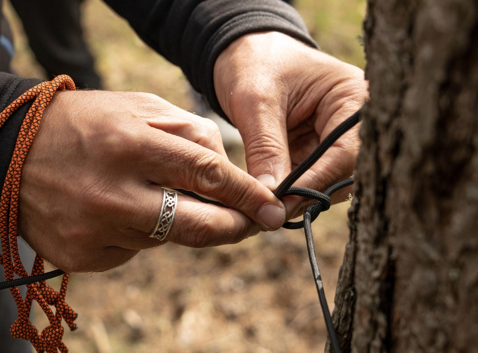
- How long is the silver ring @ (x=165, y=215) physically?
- ~2.3 cm
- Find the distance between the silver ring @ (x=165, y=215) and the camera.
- ~28.8 cm
